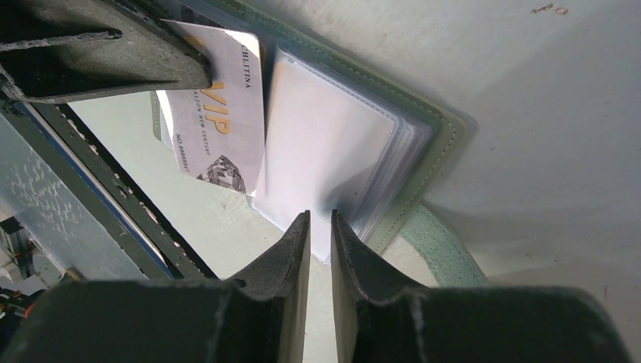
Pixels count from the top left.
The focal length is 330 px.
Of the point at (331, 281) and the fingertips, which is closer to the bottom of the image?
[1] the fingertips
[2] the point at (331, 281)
2
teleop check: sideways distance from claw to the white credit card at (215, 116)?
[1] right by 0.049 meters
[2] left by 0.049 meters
2
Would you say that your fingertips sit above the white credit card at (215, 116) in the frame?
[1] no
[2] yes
1
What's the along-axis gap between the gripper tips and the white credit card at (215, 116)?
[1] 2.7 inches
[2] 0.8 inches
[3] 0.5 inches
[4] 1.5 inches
4
